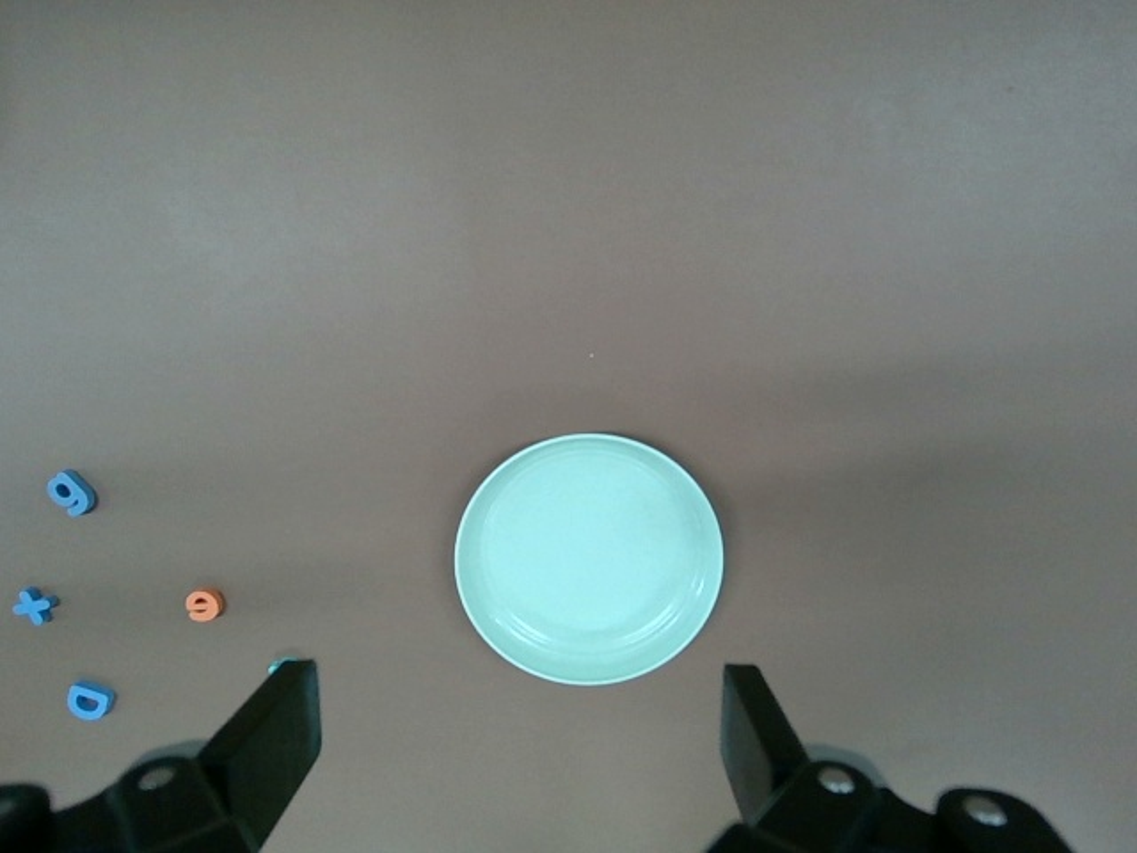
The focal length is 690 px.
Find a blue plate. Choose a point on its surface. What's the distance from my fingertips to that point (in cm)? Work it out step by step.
Where the fingertips would meet: at (527, 679), depth ≈ 16.4 cm
Blue plate: at (590, 541), depth ≈ 52.5 cm
Forward = object depth - fingertip depth = 52.5 - 16.4 = 36.1 cm
Right of the fingertips ≈ 2.4 cm
Down from the fingertips ≈ 2.6 cm
Straight-line distance = √(forward² + right² + down²) = √(36.1² + 2.4² + 2.6²) = 36.3 cm
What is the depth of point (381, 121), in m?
0.465
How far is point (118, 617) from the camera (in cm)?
54.9
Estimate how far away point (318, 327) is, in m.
0.496
